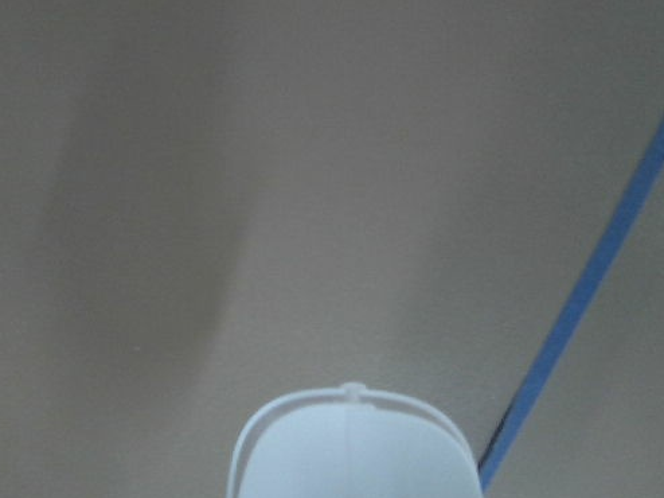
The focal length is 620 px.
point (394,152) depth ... 8.9 inches.
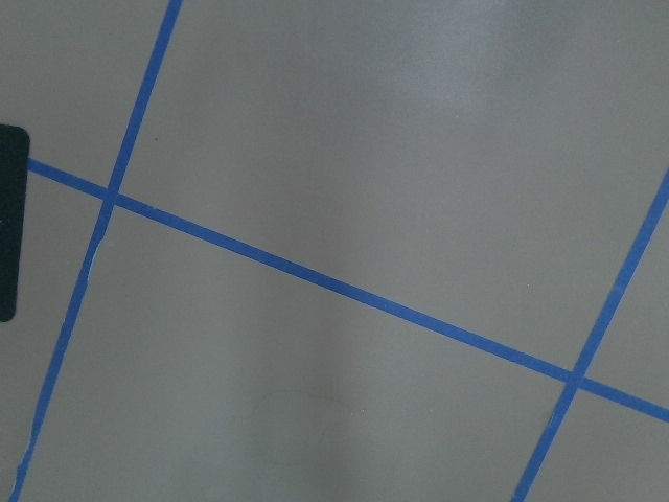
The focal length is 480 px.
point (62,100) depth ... 15.3 inches.
